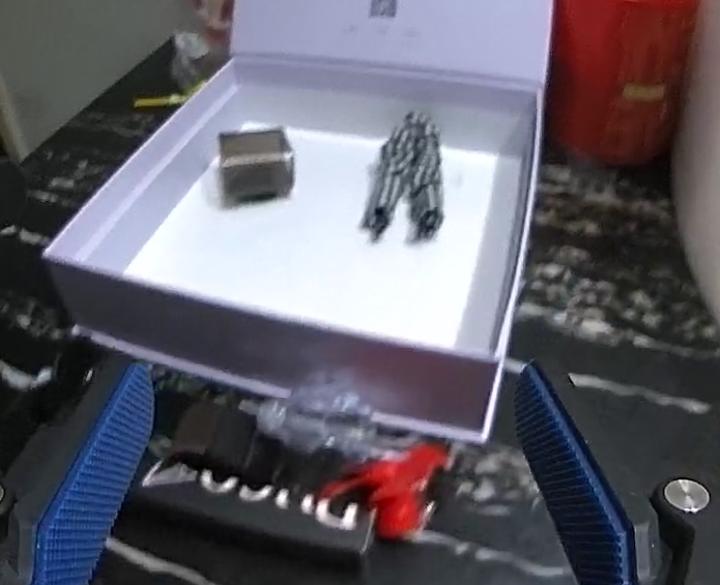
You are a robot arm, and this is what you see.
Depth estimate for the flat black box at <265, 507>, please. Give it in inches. From where the picture was taken, the flat black box at <265, 507> is about 9.2 in away.
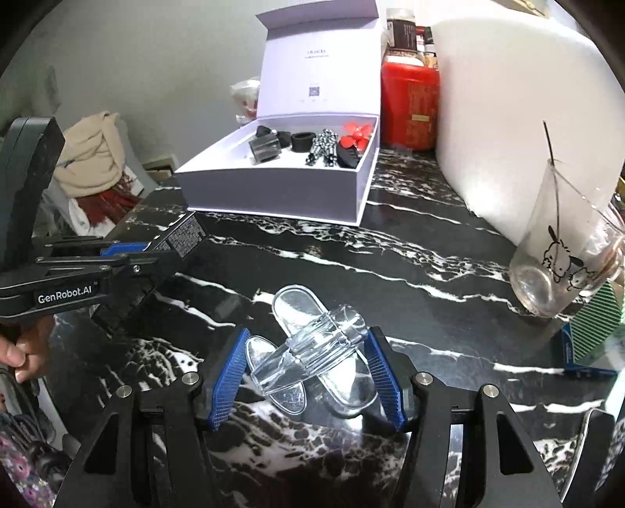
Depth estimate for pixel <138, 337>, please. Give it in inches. From where the picture was taken, pixel <138, 337> is about 6.5 in away.
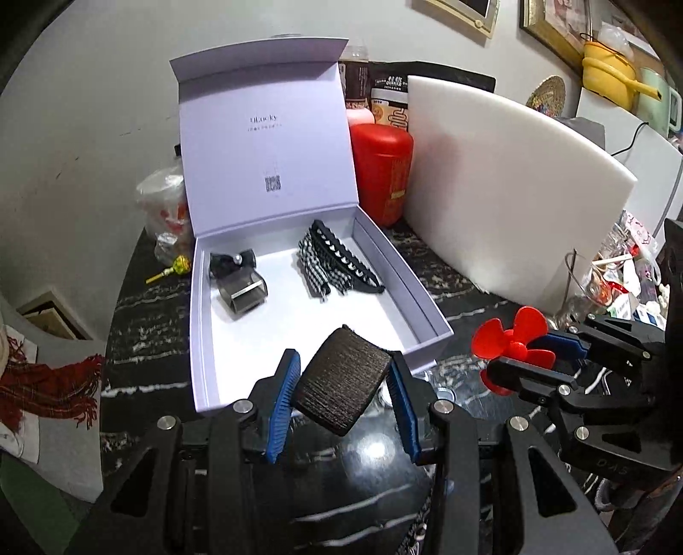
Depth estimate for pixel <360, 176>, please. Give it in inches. From where the picture was taken, pixel <360, 176> is about 13.5 in away.
